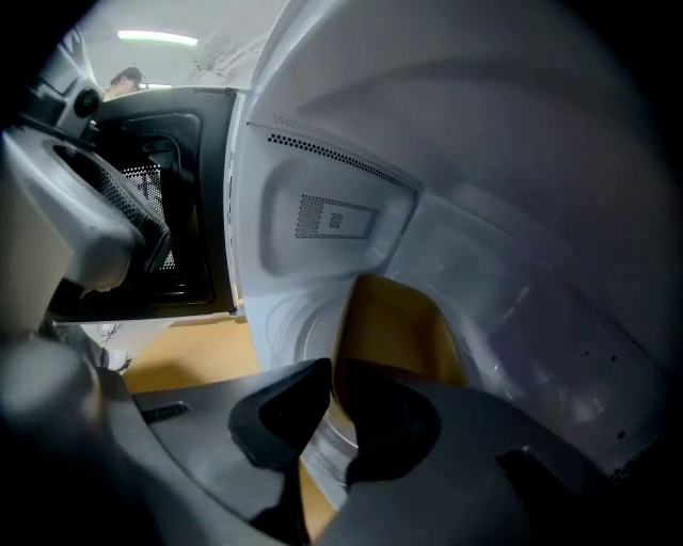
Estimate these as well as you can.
(1) What is the distance between the camera and the yellow container at <399, 324>? Reply in plain English.
Solution: 171 millimetres or so.
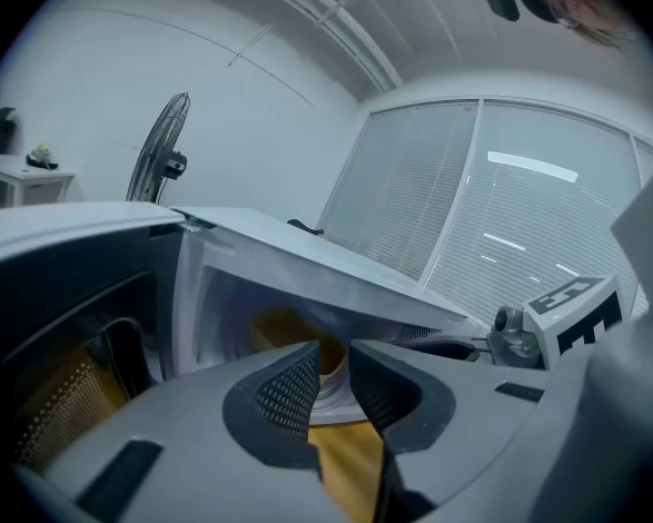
(2) What is the distance between the camera and the spot at <228, 189>? Reply in plain English.
Solution: 1183 millimetres or so.
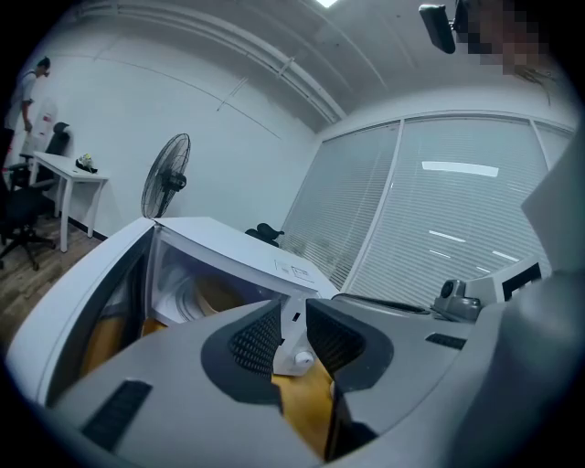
(3) What is the distance between the camera and the container at <187, 297>? Reply in plain English.
Solution: 301 millimetres or so.
